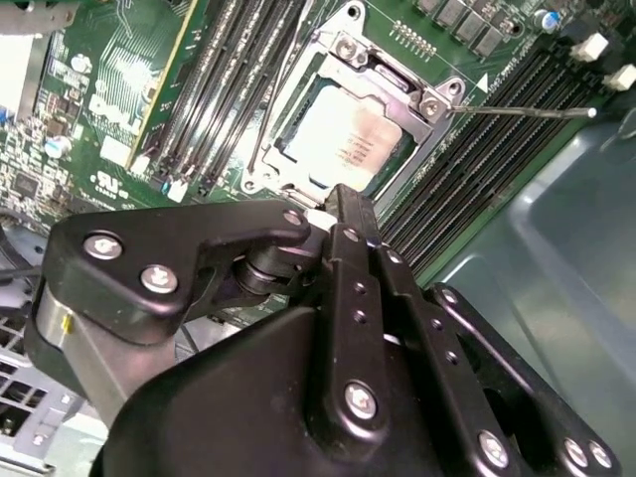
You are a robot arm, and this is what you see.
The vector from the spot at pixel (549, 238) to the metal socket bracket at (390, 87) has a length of 0.098 m.
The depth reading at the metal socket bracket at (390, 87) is 0.174 m.
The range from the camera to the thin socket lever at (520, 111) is 0.181 m.
